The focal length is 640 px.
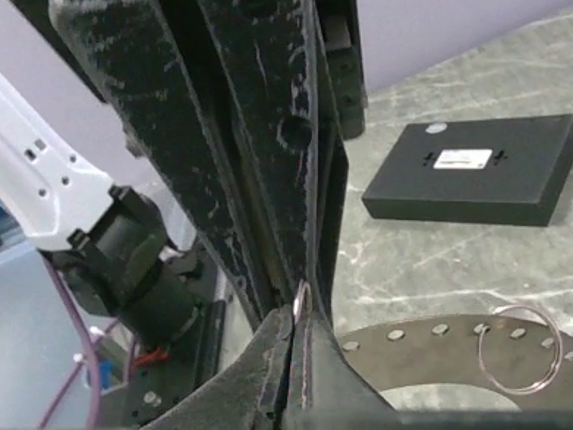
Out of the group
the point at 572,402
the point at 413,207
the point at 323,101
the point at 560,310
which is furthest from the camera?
the point at 413,207

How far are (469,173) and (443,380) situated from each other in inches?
6.97

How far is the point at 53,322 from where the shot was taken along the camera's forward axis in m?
0.71

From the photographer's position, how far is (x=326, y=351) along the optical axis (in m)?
0.11

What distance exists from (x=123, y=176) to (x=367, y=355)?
496 millimetres

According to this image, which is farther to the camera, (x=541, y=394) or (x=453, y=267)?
(x=453, y=267)

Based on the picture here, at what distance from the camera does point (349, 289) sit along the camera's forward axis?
1.684 ft

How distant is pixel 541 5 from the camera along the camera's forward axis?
0.67m

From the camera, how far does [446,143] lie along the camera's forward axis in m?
0.55

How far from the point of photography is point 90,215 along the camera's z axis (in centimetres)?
48.1

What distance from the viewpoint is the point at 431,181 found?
519 millimetres

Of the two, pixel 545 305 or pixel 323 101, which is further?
pixel 545 305

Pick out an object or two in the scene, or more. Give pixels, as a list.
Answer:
- small wire ring [301, 294]

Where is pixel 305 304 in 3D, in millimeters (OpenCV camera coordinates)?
(5, 24, 166)

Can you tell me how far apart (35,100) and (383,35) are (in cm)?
40.8

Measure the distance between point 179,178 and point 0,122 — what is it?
0.33 m

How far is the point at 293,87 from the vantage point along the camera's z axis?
0.468 ft

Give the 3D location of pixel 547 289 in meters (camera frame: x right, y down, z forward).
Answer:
(0.176, 0.050, 0.415)
